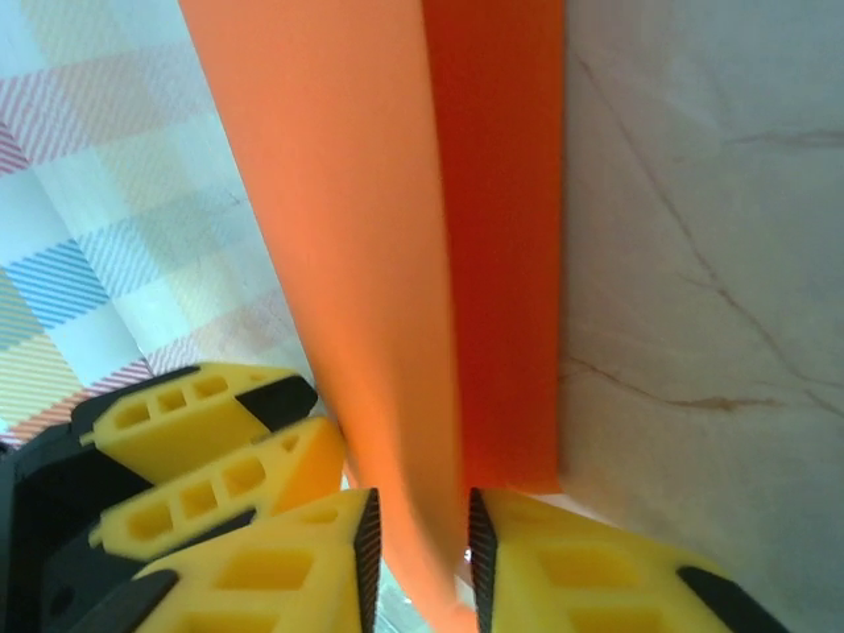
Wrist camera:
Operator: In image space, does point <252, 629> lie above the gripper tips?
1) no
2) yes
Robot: 1
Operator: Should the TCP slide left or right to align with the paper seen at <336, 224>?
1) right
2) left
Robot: 2
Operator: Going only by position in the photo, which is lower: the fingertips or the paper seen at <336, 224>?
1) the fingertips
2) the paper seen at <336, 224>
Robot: 1
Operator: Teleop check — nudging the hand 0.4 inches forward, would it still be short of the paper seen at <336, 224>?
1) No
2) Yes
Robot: 2
